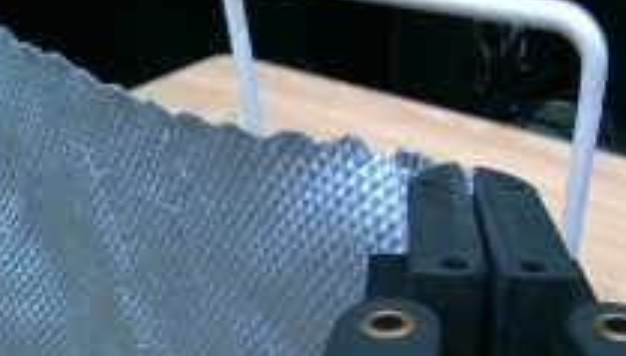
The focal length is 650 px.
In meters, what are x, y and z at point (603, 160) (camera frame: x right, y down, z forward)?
(0.227, -0.014, 0.481)

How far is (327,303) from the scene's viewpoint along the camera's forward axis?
129mm

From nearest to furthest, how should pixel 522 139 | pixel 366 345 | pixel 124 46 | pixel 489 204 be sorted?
pixel 366 345 → pixel 489 204 → pixel 522 139 → pixel 124 46

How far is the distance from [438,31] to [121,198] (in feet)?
4.835

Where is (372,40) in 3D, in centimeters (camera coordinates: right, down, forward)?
(14.6, -32.2, 153.4)

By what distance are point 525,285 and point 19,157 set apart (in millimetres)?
155

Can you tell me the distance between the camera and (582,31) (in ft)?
0.623

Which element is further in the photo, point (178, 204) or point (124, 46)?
point (124, 46)

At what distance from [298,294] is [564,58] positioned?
6.744ft

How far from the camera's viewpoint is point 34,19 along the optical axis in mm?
1241

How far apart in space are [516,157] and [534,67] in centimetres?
157.1

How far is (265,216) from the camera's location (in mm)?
137

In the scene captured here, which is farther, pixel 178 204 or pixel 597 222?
pixel 597 222

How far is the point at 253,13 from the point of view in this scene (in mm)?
1599

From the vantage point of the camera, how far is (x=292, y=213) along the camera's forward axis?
0.131 m

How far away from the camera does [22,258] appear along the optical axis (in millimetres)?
191

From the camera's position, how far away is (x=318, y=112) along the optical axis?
59.7 cm

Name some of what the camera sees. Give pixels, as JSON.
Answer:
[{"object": "cloth", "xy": [106, 246]}]
